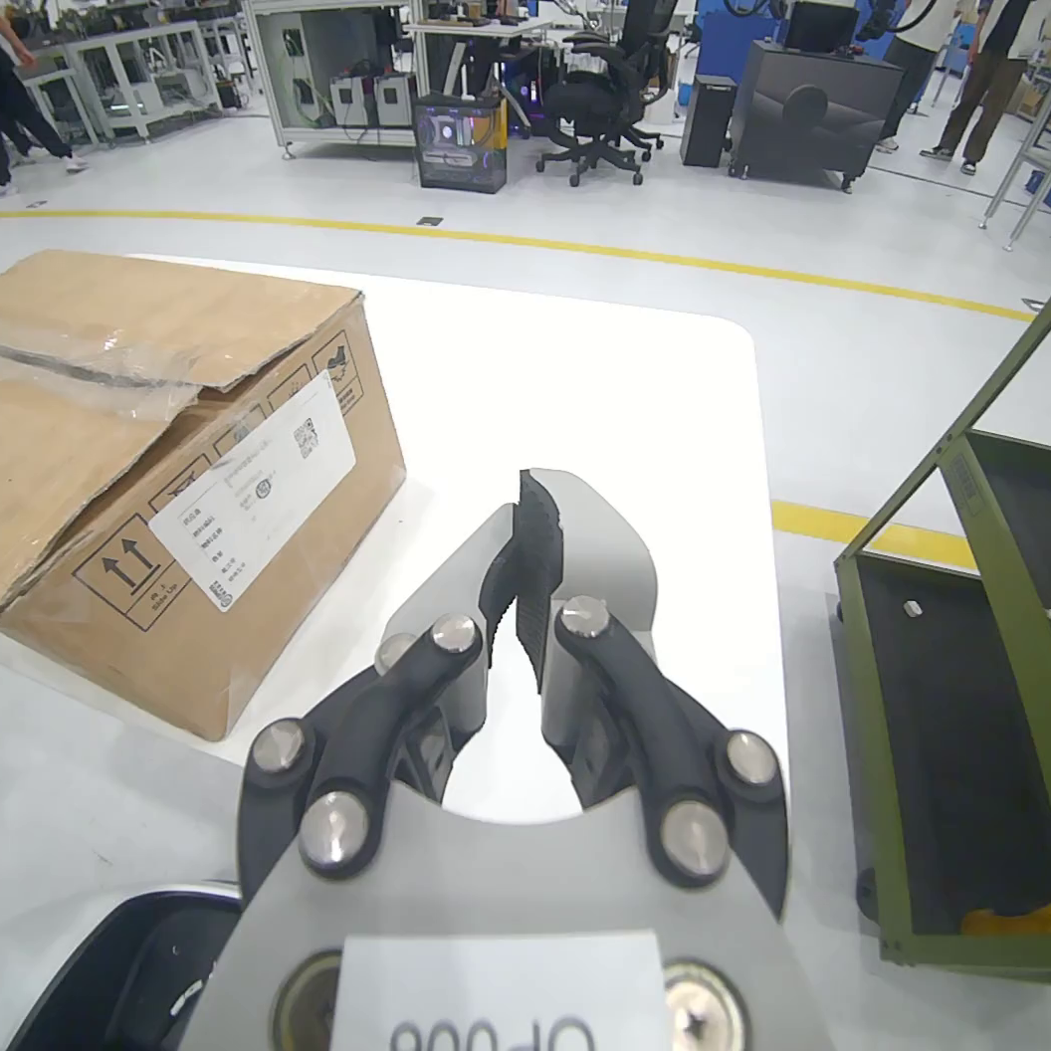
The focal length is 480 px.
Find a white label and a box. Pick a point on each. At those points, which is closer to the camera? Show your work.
White label: pixel (253, 498), depth: about 25.9 cm
Box: pixel (147, 461), depth: about 20.9 cm
Comparison: 20.9 < 25.9
Answer: box
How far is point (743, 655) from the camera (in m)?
0.311
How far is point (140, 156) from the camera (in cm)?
339.5
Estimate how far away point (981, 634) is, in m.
0.843
